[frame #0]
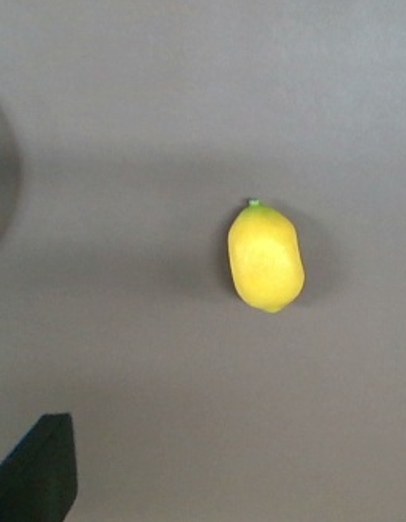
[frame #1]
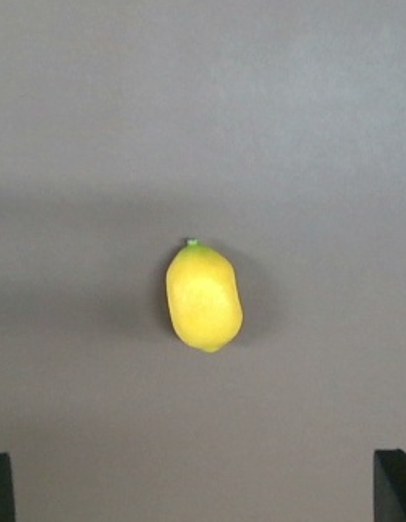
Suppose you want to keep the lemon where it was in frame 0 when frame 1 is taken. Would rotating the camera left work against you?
No.
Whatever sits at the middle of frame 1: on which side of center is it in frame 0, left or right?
Right.
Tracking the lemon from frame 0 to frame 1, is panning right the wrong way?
Yes.
